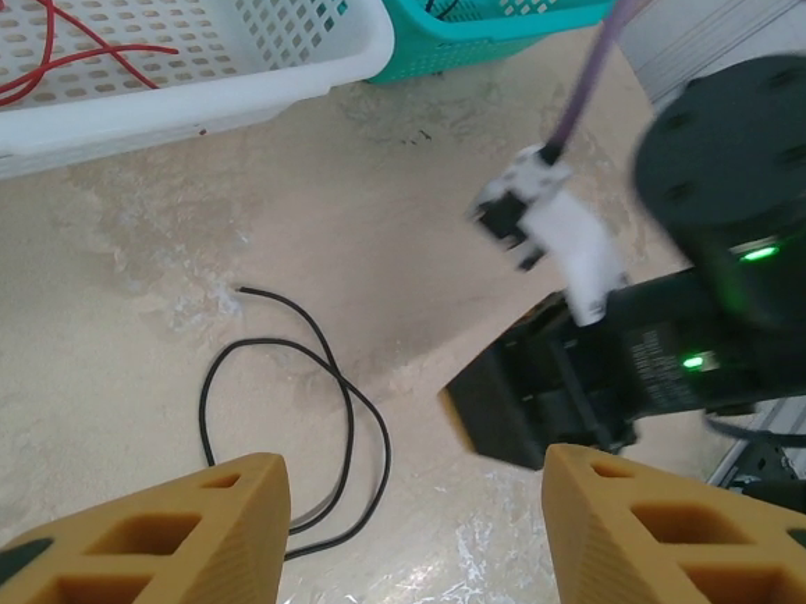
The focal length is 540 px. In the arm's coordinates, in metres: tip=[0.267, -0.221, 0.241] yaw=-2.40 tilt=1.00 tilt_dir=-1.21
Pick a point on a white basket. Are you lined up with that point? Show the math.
White basket: at (270, 22)
Spot straight below the gripper: (184, 505)
Offset right in the picture: about -0.004 m
Offset up in the picture: about 0.289 m
Picture right, in the arm's axes = (cos(yaw), sin(yaw)) = (cos(-2.40), sin(-2.40)) = (-0.737, -0.675)
Picture up, in the arm's axes = (-sin(yaw), cos(yaw)) = (0.675, -0.737)
Move = offset right * picture right + offset up * picture up = -0.004 * (-0.737, -0.675) + 0.289 * (0.675, -0.737) = (0.198, -0.210) m
Goal = tip + move = (0.267, -0.221) + (0.198, -0.210) = (0.465, -0.431) m
Distance to move = sqrt(0.198^2 + (-0.210)^2) = 0.289 m
Lined up (within 0.02 m)? 0.289 >= 0.02, so no
